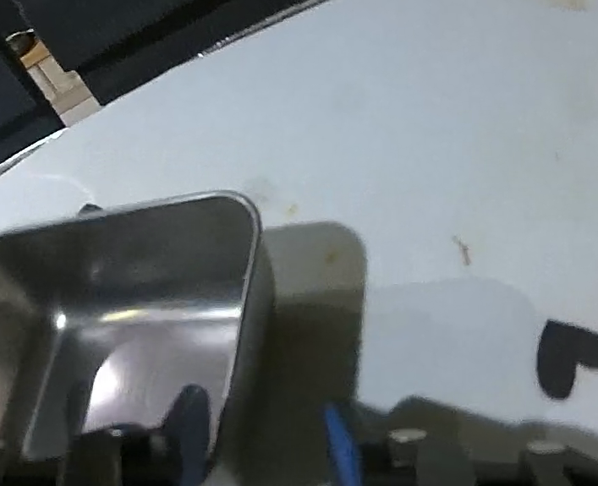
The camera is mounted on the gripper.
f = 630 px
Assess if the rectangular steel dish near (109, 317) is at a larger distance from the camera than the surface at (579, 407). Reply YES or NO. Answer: YES.
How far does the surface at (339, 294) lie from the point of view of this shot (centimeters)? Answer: About 20.5 centimeters.
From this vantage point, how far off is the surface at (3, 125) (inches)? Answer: About 27.3 inches.
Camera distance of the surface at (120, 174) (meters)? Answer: About 0.290 meters.
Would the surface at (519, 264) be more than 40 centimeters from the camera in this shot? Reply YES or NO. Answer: NO.
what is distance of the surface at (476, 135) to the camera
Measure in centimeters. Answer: About 22.7 centimeters.
